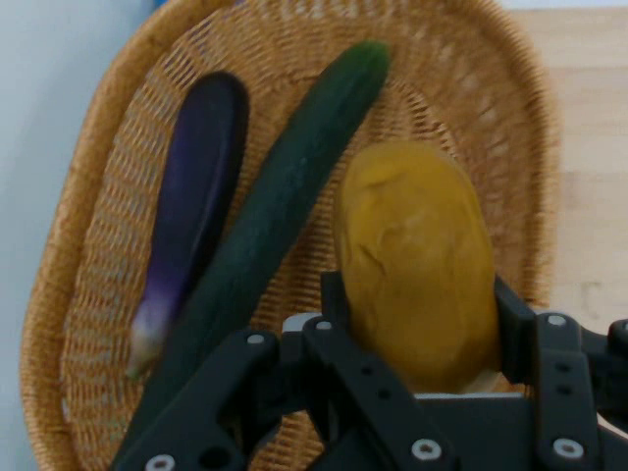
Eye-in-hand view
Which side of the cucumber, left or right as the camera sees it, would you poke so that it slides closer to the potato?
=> left
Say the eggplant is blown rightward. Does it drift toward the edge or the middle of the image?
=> the middle
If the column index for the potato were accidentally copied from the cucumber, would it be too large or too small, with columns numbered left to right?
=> too small
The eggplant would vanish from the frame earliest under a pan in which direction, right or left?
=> right
